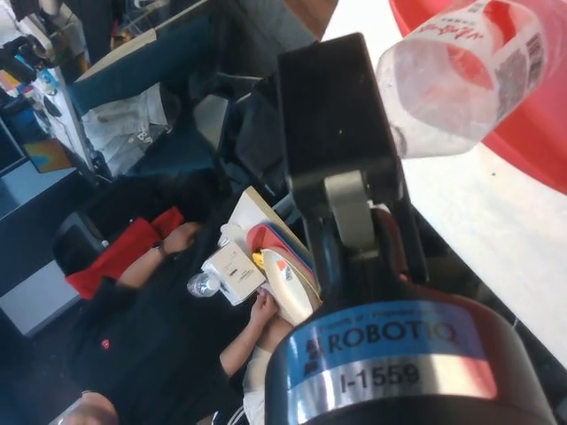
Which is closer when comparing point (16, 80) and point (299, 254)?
point (299, 254)

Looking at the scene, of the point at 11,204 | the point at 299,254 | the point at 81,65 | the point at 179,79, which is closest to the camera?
the point at 299,254

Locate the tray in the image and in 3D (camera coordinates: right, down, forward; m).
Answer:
(541,159), at (0.218, -0.053, 0.462)

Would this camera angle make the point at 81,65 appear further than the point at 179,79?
Yes

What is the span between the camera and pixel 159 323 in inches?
67.96

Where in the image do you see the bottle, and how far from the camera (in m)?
(461, 72), 0.274 m

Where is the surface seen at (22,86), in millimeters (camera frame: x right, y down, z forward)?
(-1006, -519, 2083)

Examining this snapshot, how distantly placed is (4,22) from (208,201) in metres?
1.11

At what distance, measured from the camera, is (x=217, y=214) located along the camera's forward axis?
1800 mm

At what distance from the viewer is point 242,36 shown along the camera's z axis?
2.31 metres

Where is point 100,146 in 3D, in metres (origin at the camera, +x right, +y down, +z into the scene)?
(-0.651, -0.265, 1.910)

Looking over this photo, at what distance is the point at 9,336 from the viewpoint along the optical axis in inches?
184.65

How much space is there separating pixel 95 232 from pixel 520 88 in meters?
2.25

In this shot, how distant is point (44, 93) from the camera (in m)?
2.21

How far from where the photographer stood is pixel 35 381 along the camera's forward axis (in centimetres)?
466.2

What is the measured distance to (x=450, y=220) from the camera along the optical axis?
0.65 meters

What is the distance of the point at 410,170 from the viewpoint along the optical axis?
0.64m

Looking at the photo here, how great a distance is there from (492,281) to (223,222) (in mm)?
1202

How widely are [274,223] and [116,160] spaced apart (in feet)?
2.98
